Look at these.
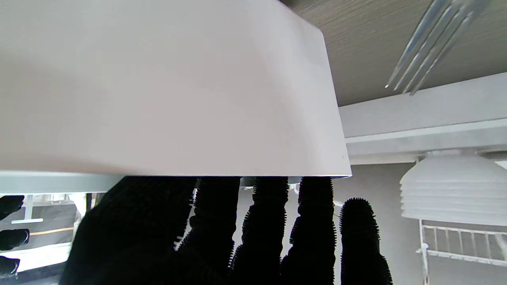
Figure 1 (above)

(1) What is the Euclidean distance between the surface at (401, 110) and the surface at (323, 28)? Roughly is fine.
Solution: Roughly 21 cm.
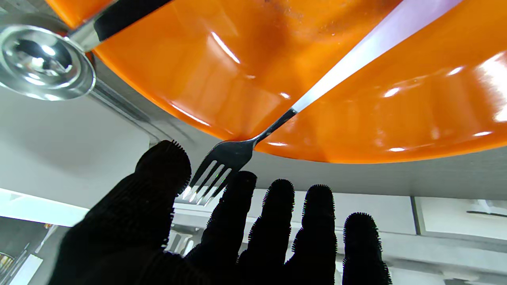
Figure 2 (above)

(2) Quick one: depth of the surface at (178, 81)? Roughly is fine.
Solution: Roughly 10 cm.
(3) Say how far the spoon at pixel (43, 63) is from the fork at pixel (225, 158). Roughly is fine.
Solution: Roughly 9 cm.
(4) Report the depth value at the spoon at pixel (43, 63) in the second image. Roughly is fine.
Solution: Roughly 8 cm.
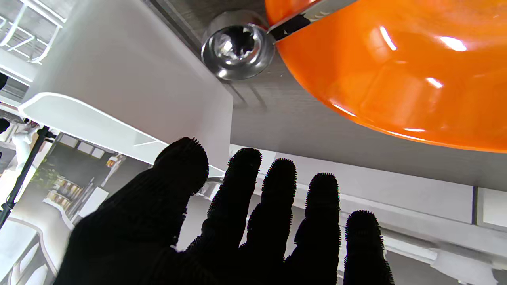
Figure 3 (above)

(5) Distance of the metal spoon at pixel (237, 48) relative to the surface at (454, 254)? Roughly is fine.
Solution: Roughly 37 cm.
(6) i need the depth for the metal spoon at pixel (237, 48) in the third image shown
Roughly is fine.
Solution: Roughly 9 cm.
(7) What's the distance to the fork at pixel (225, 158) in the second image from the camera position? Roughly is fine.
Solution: Roughly 13 cm.
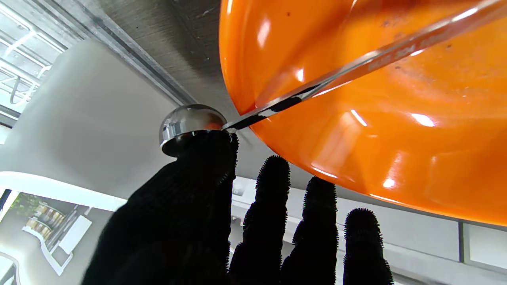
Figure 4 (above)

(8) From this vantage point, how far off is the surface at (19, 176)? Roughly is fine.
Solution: Roughly 10 cm.
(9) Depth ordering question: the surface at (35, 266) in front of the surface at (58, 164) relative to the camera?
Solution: No.
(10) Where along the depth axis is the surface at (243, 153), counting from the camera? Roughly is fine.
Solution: Roughly 34 cm.
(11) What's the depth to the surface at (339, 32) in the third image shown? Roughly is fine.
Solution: Roughly 11 cm.
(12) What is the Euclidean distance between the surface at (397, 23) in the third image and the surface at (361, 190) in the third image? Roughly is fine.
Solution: Roughly 31 cm.
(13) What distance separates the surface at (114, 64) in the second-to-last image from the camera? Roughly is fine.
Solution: Roughly 12 cm.
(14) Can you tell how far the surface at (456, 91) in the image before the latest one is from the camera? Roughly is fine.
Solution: Roughly 12 cm.
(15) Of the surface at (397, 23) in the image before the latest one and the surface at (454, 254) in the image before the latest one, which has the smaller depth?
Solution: The surface at (397, 23) in the image before the latest one.
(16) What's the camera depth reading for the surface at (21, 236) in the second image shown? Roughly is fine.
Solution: Roughly 71 cm.
